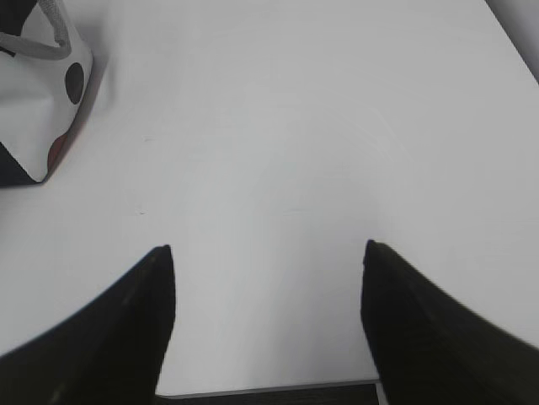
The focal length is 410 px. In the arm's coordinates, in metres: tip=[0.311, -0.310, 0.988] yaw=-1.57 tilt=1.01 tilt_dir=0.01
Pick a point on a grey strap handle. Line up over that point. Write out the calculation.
Grey strap handle: at (15, 44)
Going straight down, the gripper lands at: (269, 387)
Gap right in the image ≈ -0.223 m
Gap up in the image ≈ 0.269 m
Image right, in the arm's axes = (cos(yaw), sin(yaw)) = (cos(-1.57), sin(-1.57)) = (0.001, -1.000)
Image up, in the arm's axes = (-sin(yaw), cos(yaw)) = (1.000, 0.001)
Move = gap right · image right + gap up · image up = -0.223 · (0.001, -1.000) + 0.269 · (1.000, 0.001) = (0.269, 0.223) m
Target = tip + move = (0.311, -0.310) + (0.269, 0.223) = (0.580, -0.087) m
Distance to move = √(0.269² + 0.223²) = 0.349 m
Lined up already (within 0.02 m)? 0.349 ≥ 0.02, so no
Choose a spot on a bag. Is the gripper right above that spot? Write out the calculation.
Bag: at (45, 59)
Going straight down, the gripper lands at: (269, 387)
Gap right in the image ≈ -0.211 m
Gap up in the image ≈ 0.281 m
Image right, in the arm's axes = (cos(yaw), sin(yaw)) = (cos(-1.57), sin(-1.57)) = (0.001, -1.000)
Image up, in the arm's axes = (-sin(yaw), cos(yaw)) = (1.000, 0.001)
Move = gap right · image right + gap up · image up = -0.211 · (0.001, -1.000) + 0.281 · (1.000, 0.001) = (0.281, 0.211) m
Target = tip + move = (0.311, -0.310) + (0.281, 0.211) = (0.592, -0.099) m
Distance to move = √(0.281² + 0.211²) = 0.351 m
Lined up (within 0.02 m)? 0.351 ≥ 0.02, so no
